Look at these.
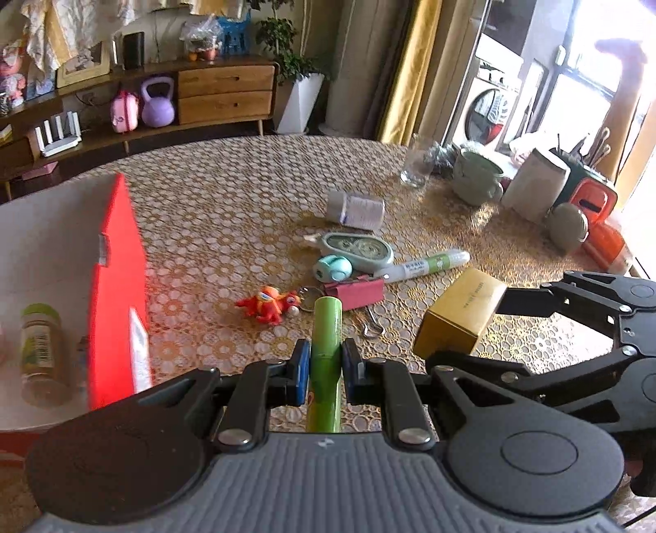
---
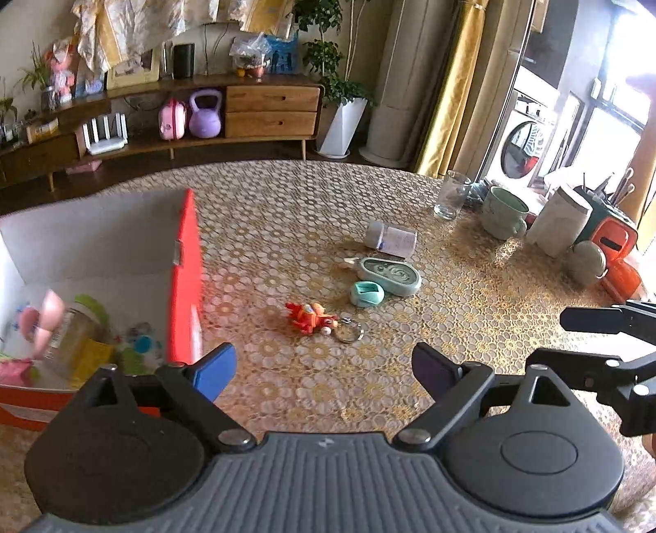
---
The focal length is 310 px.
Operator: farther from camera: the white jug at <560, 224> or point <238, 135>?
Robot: Point <238, 135> is further.
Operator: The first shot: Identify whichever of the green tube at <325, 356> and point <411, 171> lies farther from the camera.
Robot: It's point <411, 171>.
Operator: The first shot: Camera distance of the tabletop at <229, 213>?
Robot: That's 36.1 centimeters.
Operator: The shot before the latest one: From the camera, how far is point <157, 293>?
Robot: It's 26.3 centimeters away.
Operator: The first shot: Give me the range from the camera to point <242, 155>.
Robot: Close to 47.2 centimeters.
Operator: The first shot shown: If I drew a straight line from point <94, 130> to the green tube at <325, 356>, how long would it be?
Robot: Best guess: 186.4 centimeters.
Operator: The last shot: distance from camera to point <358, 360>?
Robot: I'd estimate 29.1 centimeters.
